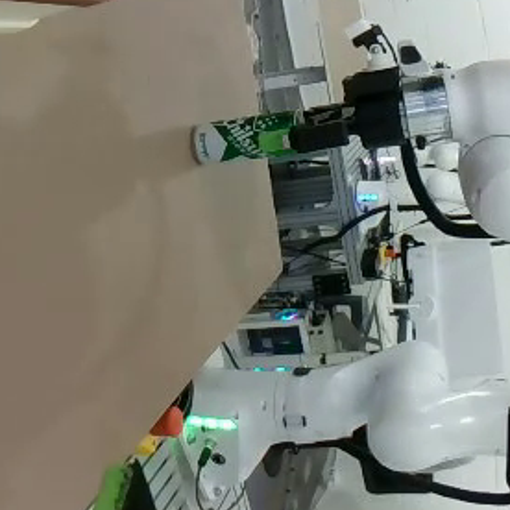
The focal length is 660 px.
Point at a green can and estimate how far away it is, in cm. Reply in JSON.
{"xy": [252, 135], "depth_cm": 78.0}
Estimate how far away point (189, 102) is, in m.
0.779
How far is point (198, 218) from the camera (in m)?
0.791
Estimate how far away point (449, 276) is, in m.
2.747
